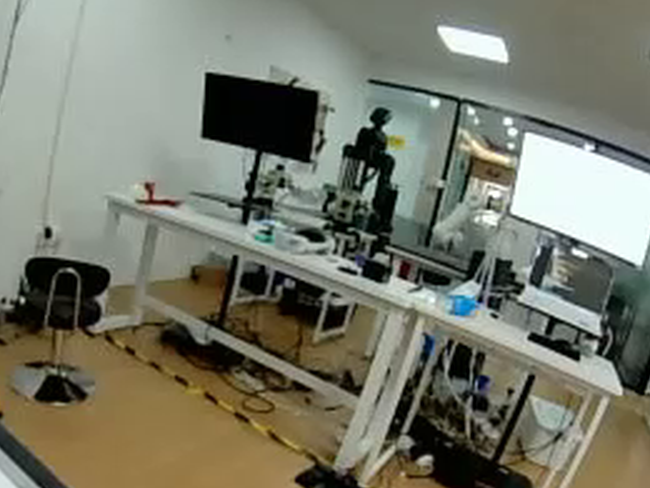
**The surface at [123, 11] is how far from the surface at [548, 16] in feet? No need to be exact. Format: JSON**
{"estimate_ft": 10}

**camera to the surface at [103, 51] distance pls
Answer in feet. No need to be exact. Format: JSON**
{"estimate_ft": 9}

